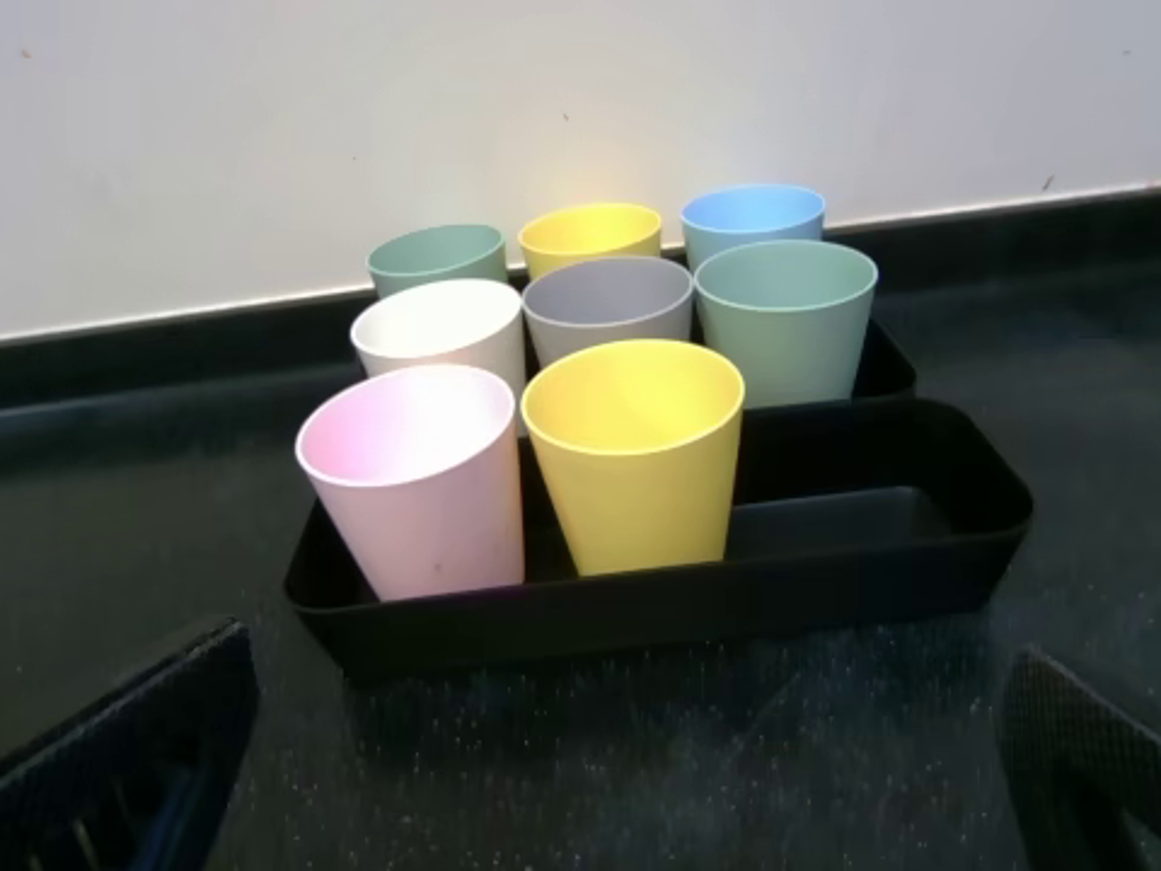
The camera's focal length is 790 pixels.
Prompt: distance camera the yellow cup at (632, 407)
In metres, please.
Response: 0.295 m.

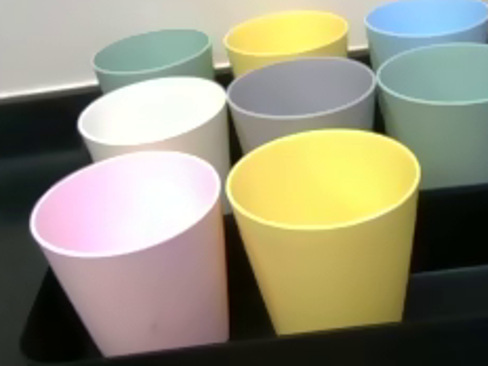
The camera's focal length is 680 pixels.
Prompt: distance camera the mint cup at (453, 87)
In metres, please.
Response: 0.359 m.

